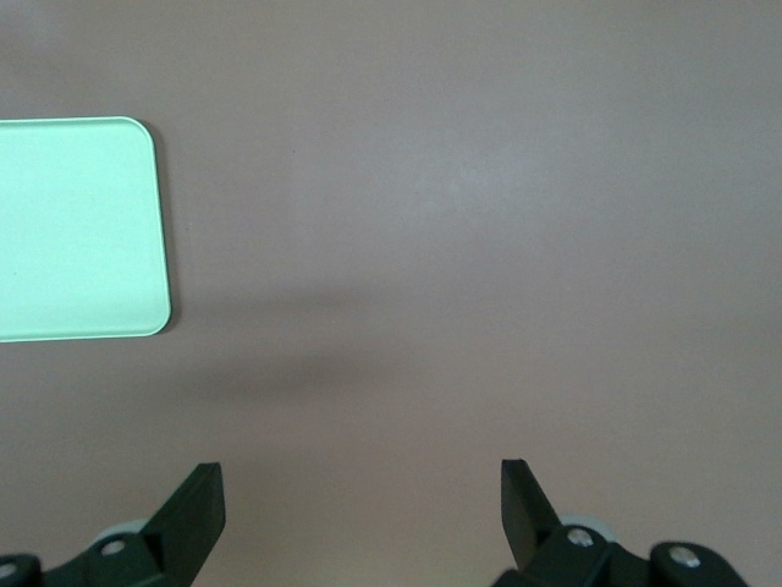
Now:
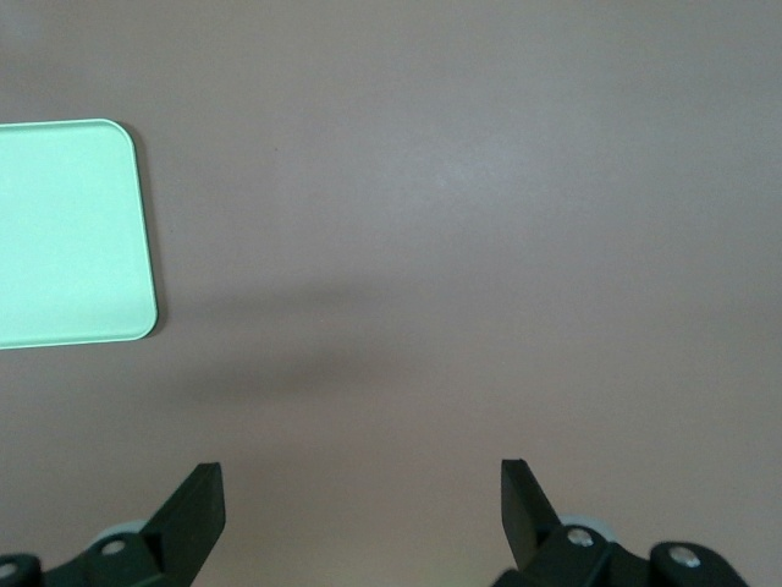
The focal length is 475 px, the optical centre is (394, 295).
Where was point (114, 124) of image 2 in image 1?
[134, 121]
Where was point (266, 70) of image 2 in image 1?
[287, 73]
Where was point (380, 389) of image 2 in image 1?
[389, 391]
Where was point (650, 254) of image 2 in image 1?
[659, 265]
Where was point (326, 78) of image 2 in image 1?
[346, 83]
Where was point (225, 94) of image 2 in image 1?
[245, 96]
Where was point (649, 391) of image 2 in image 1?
[655, 400]
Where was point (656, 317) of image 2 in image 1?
[664, 327]
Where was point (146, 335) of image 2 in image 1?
[157, 332]
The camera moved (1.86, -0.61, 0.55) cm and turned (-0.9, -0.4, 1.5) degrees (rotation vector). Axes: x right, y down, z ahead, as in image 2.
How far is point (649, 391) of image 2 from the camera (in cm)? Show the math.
In image 1: (655, 400)
Lens distortion: small
Corrected for the turn = (655, 400) rotated by (0.9, 0.4, -1.5) degrees = (661, 386)
Parallax in x = 661 - 649 = 12 px
Pixels from centre = 661 - 394 = 267 px
Depth = (focal length · move right - pixels from centre · move ahead) / parallax = (475 · 1.86 - 267 · 0.55) / 12 = (883.5 - 146.85) / 12 = 736.65 / 12 = 61.4 cm
